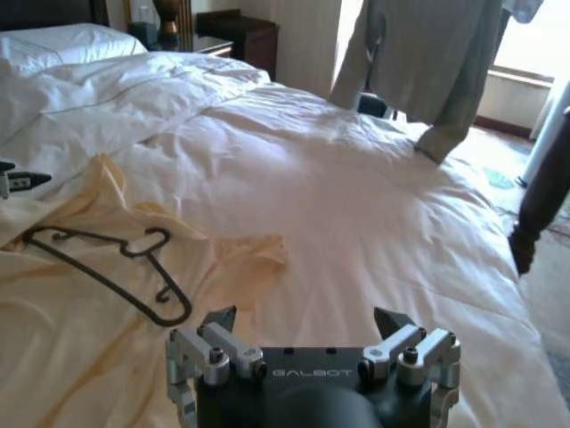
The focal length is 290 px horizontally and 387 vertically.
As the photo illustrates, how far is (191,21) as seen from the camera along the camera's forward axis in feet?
8.106

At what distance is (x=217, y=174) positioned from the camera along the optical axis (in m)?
0.796

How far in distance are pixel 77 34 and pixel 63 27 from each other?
12.5 centimetres

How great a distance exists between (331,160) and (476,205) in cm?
42.8

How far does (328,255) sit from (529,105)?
4014 mm

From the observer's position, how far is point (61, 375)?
390 mm

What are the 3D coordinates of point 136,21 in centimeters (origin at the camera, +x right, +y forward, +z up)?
(-107.6, 203.2, 105.0)

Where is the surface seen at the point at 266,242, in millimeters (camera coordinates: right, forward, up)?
(-43, 573, -35)

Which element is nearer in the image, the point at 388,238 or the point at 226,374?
the point at 226,374

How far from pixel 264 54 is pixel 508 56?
297.1 cm

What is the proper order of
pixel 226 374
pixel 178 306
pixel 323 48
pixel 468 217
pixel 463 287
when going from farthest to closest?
pixel 323 48 → pixel 468 217 → pixel 463 287 → pixel 178 306 → pixel 226 374

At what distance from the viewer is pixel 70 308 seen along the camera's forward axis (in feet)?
1.521

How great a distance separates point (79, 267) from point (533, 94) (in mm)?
4420

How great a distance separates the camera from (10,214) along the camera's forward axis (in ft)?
1.707

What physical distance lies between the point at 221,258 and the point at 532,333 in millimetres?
583

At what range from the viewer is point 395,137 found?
117.9 cm

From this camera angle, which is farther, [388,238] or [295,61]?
[295,61]

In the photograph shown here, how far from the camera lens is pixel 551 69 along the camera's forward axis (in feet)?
11.029

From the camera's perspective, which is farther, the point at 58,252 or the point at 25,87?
the point at 25,87

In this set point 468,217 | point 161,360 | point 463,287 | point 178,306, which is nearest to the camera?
point 161,360

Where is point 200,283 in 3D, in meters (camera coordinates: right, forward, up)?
(-0.152, 0.502, -0.083)

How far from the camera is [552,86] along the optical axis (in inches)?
128.17

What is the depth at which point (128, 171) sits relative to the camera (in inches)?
29.05
